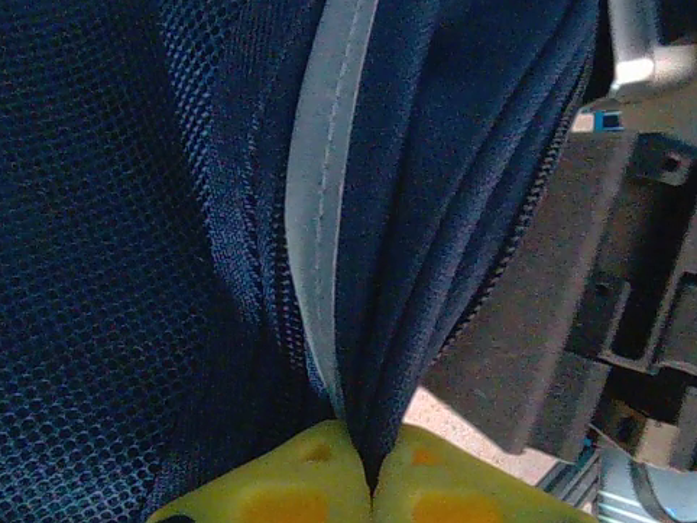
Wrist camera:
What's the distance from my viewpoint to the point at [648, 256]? About 10.1 centimeters.
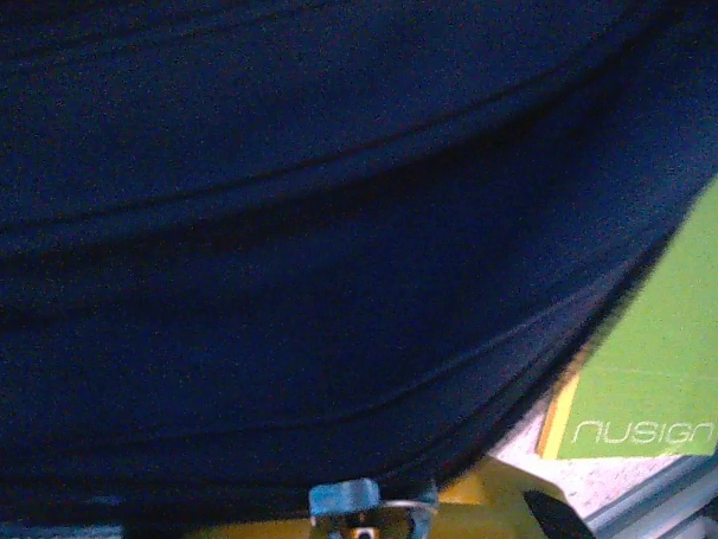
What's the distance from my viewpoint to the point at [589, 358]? About 25.4 centimeters.
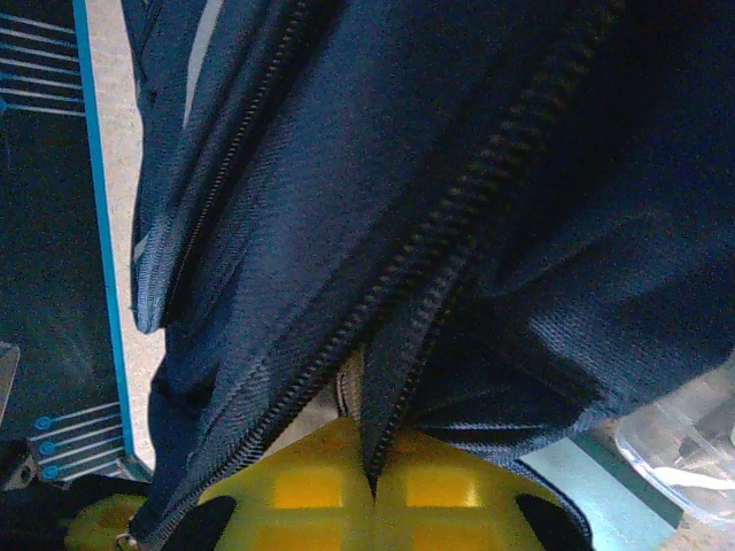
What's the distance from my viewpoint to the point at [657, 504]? About 15.4 centimeters.
